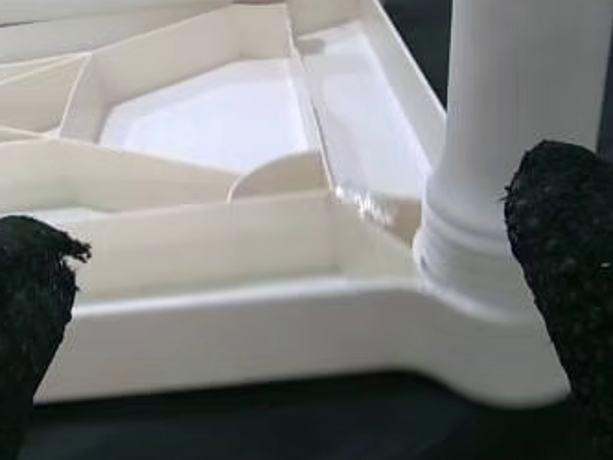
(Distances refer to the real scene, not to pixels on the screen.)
Straight-line distance, pixel <339, 455> to pixel <223, 43>: 26.5 cm.
The camera's distance to pixel <442, 212> comes out to 19.4 cm.
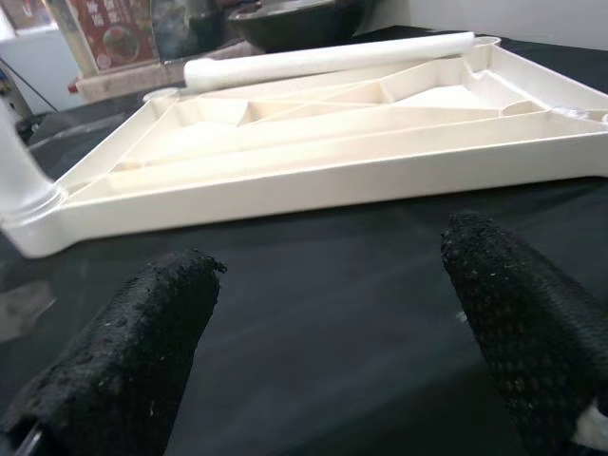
Straight-line distance, pixel <10, 218> to pixel <591, 189>: 37.5 cm.
The camera's distance to pixel <156, 136> comes out to 40.0 cm.
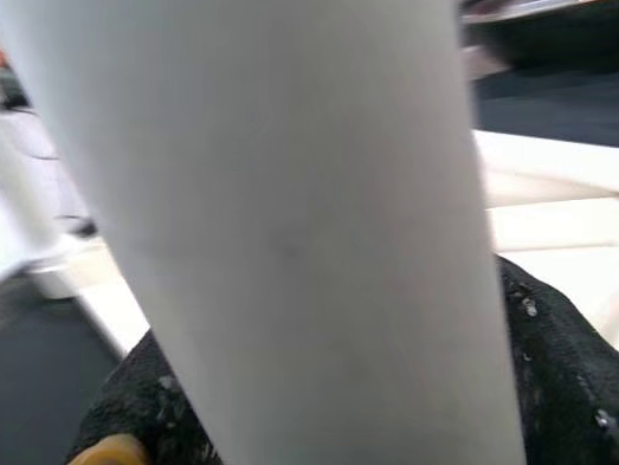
Straight-line distance, pixel <39, 220> to pixel <604, 213>: 43.7 cm.
The camera's distance to pixel <39, 220> comes out to 41.4 cm.
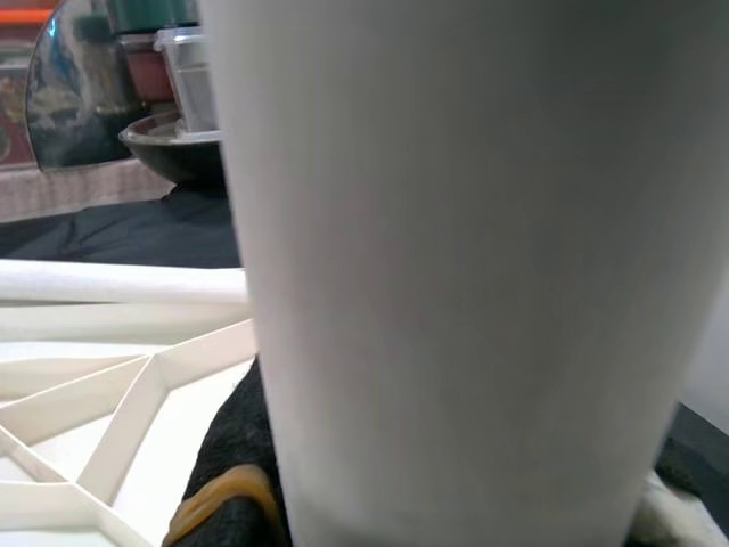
Straight-line distance, pixel <97, 488> to pixel <100, 228>: 40.0 cm.
The camera's distance to pixel <367, 504> comes out to 6.2 cm.
